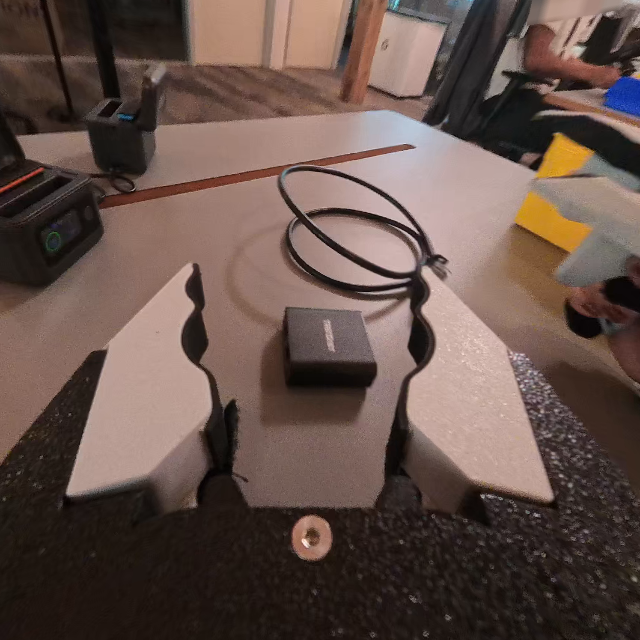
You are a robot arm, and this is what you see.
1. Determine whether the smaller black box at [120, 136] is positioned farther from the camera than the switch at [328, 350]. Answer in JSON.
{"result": true}
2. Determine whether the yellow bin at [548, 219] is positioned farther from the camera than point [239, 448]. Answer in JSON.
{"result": true}
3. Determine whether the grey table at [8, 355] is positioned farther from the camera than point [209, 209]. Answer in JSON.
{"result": false}
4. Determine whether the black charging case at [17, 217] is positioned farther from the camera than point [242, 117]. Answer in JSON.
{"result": false}
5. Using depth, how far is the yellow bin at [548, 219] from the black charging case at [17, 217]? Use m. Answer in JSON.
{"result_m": 0.485}
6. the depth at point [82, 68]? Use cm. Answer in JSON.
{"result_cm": 258.2}
